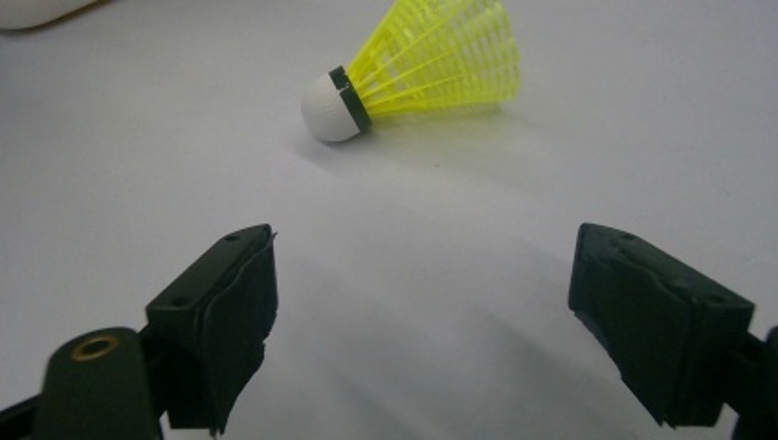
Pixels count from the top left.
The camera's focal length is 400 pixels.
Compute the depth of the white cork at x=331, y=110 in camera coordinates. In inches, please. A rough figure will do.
Around 6in
